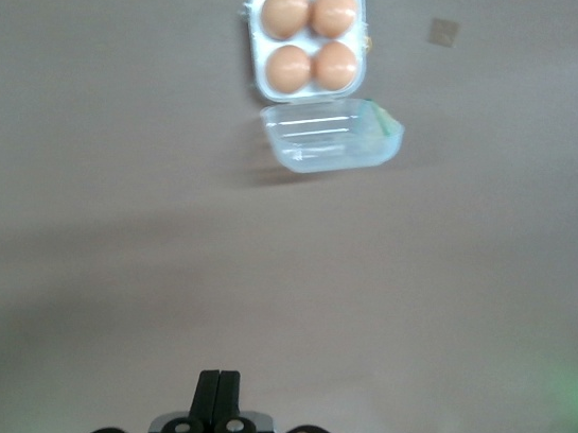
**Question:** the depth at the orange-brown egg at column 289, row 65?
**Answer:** Somewhere near 35.7 cm.

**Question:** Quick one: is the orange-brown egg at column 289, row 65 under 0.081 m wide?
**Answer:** Yes

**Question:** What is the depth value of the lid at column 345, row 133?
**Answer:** The depth is 40.0 cm.

